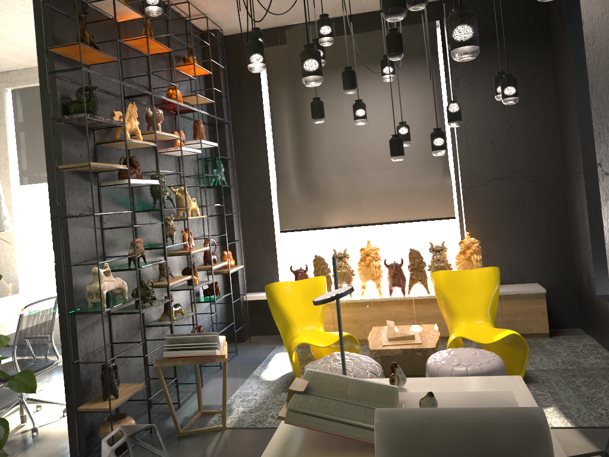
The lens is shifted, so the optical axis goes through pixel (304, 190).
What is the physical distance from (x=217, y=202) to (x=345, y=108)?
1988 millimetres

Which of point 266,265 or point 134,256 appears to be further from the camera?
point 266,265

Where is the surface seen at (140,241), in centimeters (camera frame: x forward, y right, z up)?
(439, -137, -43)

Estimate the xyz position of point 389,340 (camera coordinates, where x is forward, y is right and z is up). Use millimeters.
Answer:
(4855, 782, -1386)

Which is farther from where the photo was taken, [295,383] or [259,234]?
[259,234]

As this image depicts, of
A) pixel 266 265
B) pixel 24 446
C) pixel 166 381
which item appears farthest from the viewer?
pixel 266 265

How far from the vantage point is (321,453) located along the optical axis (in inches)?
71.0

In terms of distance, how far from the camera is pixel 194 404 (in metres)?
4.59

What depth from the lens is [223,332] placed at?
19.8 feet

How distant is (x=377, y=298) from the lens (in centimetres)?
584

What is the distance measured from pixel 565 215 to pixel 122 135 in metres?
4.72

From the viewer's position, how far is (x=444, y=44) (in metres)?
6.33

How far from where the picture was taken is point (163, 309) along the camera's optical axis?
475 cm

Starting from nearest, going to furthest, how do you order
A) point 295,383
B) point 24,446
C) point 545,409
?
point 295,383
point 24,446
point 545,409

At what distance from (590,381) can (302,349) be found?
2.90 metres

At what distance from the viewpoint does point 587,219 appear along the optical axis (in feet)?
17.0

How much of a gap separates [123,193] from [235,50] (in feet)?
10.1

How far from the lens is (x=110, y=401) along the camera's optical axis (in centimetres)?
358

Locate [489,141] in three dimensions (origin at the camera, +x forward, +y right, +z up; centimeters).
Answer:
(601, 211, 55)

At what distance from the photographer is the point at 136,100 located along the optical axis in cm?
483

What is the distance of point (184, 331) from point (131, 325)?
3.34ft

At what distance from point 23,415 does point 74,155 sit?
1762 mm

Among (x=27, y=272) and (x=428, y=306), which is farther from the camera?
(x=428, y=306)
